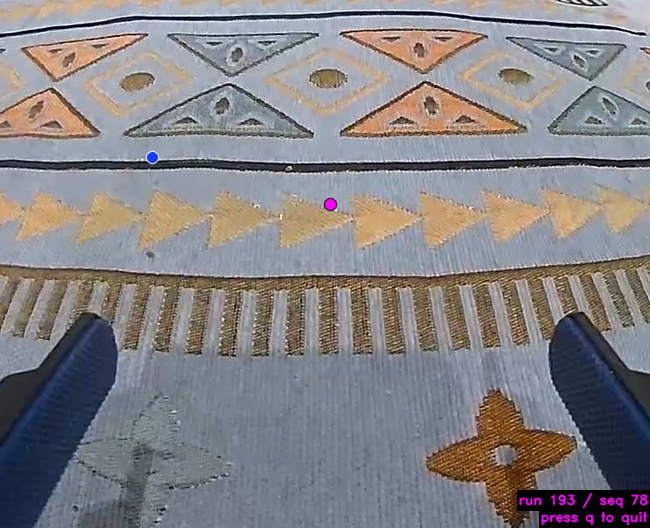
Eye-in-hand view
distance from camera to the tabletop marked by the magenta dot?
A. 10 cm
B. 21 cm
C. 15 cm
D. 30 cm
B. 21 cm

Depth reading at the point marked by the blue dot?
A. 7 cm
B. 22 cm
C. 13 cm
B. 22 cm

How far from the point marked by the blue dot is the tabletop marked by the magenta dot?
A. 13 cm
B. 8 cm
B. 8 cm

